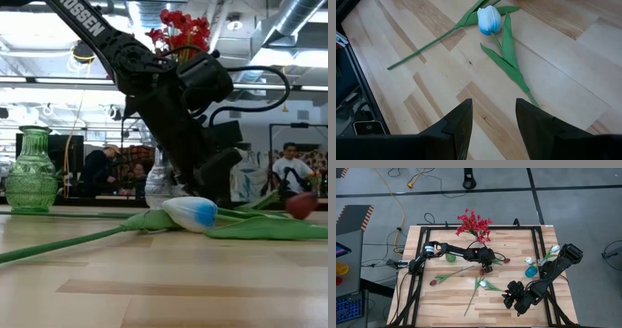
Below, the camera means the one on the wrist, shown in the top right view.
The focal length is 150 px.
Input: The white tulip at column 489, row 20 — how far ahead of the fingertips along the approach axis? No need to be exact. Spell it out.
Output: fourteen centimetres
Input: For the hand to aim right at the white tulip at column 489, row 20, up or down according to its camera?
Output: up
